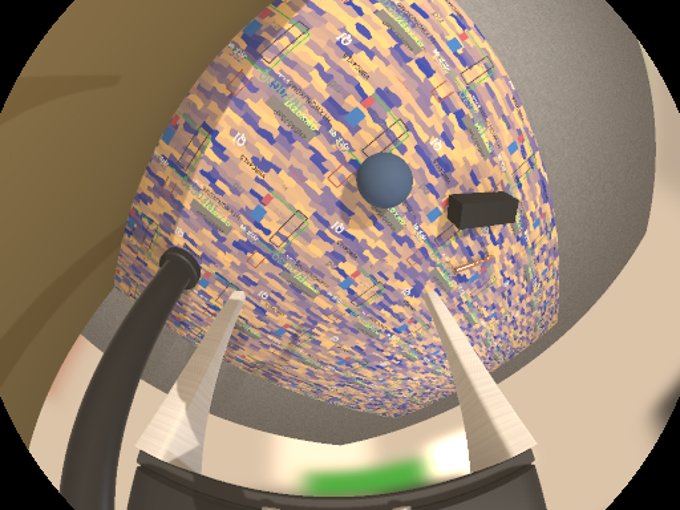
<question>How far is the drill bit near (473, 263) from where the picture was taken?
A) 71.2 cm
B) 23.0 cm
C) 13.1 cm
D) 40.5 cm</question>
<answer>D</answer>
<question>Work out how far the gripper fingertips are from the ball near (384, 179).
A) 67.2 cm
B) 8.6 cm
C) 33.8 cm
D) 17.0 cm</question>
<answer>D</answer>
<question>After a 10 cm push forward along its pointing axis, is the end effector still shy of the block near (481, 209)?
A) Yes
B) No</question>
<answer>A</answer>
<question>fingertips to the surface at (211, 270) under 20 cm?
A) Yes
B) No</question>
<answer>B</answer>
